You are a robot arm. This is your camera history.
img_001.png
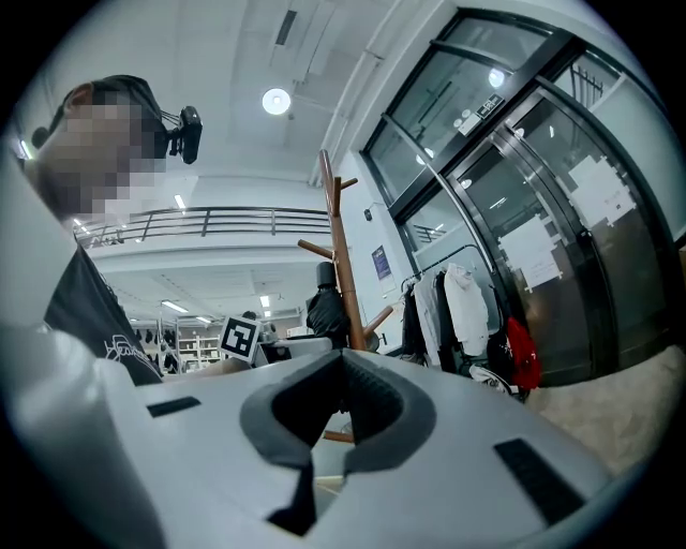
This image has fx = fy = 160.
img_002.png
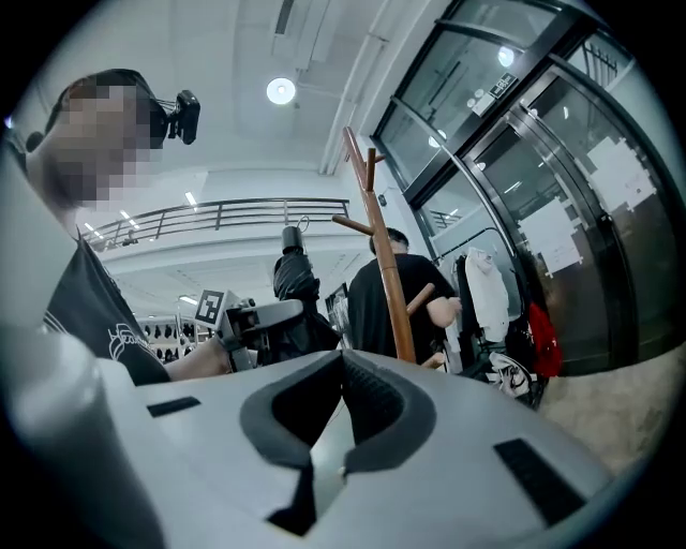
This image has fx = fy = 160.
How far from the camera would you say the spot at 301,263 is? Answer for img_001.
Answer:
2.61 m.
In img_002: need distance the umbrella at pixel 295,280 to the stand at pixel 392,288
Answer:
0.17 m.
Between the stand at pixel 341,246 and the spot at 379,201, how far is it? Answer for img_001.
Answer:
2.29 m.
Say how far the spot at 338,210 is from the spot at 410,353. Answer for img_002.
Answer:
3.25 m.
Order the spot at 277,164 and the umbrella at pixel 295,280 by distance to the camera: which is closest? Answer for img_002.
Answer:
The umbrella at pixel 295,280.
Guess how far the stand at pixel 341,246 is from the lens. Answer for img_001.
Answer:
0.35 m.
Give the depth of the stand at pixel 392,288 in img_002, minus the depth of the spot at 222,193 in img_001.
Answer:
-2.33 m.
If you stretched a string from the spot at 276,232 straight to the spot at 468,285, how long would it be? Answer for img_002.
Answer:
2.59 m.
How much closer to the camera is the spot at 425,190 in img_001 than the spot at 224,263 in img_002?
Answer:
0.42 m.
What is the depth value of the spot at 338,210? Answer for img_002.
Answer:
3.17 m.
